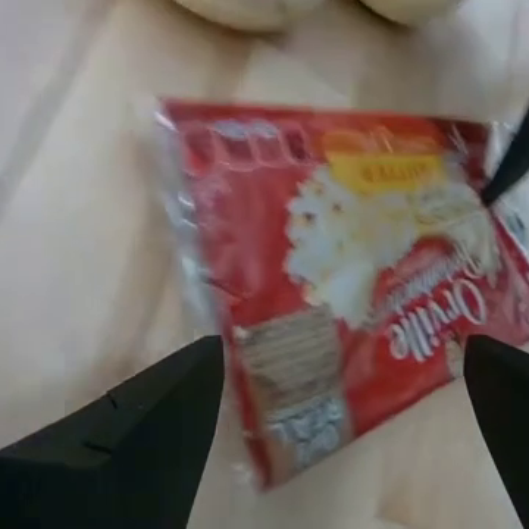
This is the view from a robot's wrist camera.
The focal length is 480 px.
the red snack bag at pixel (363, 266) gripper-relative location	Right: 0.8cm, then up: 0.6cm, then forward: 4.2cm.
